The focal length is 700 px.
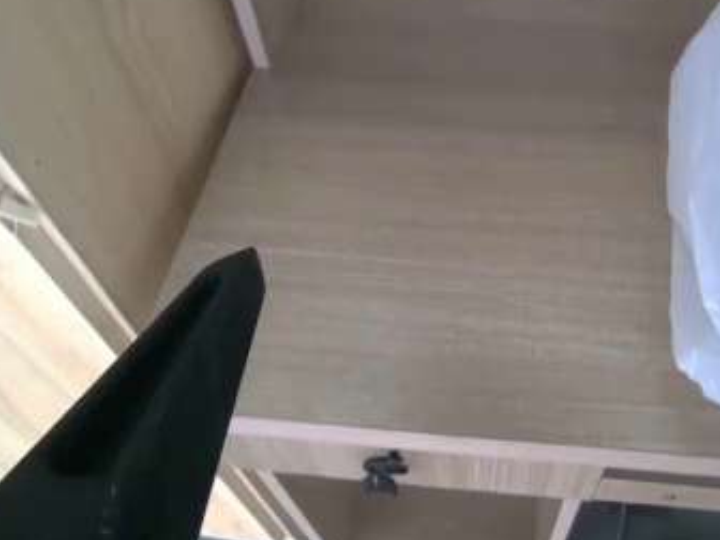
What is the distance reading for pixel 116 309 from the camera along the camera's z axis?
1.675 feet

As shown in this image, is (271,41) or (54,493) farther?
(271,41)

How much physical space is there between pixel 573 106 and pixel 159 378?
0.523 m

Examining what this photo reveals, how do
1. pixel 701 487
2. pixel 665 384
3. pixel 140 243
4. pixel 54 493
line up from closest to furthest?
pixel 54 493 → pixel 665 384 → pixel 701 487 → pixel 140 243

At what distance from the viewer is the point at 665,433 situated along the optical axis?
38.9 centimetres

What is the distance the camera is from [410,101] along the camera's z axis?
22.89 inches

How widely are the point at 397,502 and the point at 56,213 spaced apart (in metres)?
0.662

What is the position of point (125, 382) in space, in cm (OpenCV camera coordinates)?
(-3.1, 1.5, 10.0)

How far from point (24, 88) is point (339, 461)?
0.292 meters

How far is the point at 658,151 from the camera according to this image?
525 mm

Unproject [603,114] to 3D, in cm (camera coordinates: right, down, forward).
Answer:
(19.4, -12.5, 55.3)

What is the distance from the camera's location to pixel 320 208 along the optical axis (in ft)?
1.714

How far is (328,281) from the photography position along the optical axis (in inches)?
18.99

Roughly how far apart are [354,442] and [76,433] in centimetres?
35.0

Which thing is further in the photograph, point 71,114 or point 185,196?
point 185,196

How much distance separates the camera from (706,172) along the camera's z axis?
1.297 ft

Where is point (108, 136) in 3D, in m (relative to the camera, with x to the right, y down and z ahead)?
(-0.157, -0.084, 0.480)

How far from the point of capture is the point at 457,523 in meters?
0.934

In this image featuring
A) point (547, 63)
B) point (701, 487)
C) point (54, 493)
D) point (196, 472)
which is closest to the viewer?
point (54, 493)

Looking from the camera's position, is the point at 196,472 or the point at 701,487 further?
the point at 701,487

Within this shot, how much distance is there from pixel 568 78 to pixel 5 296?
1.473ft

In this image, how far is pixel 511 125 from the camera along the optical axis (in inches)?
21.87

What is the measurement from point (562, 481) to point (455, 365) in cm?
13.7
